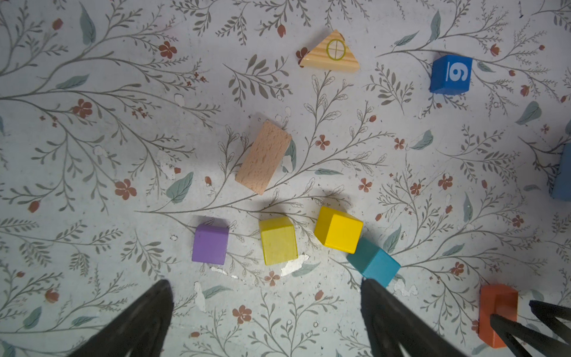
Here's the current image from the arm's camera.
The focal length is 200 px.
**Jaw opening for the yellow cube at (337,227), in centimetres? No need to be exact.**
Around 4 cm across.

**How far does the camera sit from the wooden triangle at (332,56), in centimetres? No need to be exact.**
I'd estimate 19 cm.

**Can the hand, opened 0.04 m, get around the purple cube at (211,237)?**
yes

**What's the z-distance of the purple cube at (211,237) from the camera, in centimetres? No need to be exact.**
Around 18 cm.

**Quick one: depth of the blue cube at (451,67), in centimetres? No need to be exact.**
It's 20 cm away.

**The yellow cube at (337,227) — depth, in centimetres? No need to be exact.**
Close to 18 cm.

